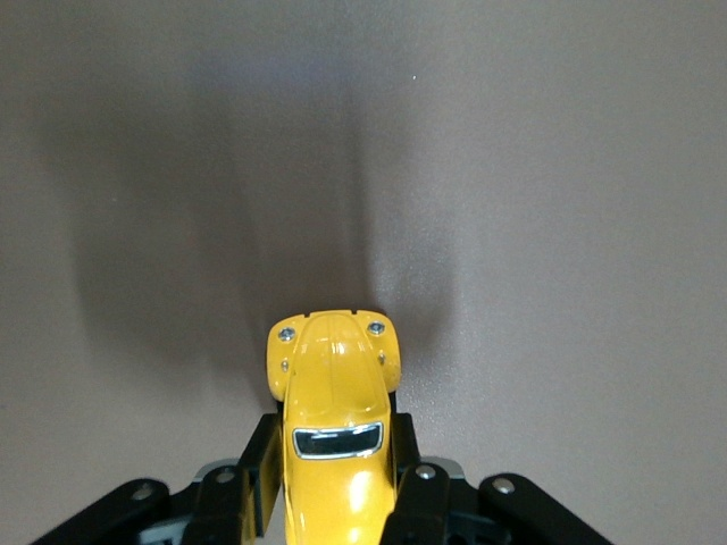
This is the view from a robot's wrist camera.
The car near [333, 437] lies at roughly 13.0cm from the camera.
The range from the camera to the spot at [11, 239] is 15.2cm.
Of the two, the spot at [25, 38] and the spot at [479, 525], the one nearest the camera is the spot at [479, 525].
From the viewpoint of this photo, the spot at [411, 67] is 15.1cm away.
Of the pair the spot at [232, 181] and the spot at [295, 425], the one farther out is the spot at [232, 181].
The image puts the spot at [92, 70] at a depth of 14.5cm.
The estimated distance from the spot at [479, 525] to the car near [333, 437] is 4.7cm.
